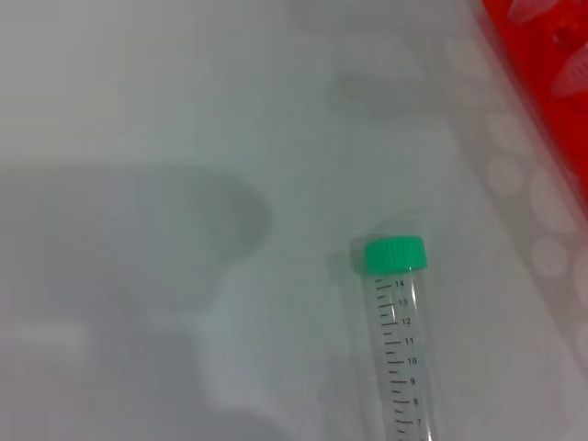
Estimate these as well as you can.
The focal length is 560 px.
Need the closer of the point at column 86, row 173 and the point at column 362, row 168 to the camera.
the point at column 86, row 173

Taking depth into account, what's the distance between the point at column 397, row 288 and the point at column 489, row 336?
about 0.041 m

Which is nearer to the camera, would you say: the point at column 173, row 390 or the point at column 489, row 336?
the point at column 173, row 390

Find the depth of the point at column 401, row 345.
about 0.181 m

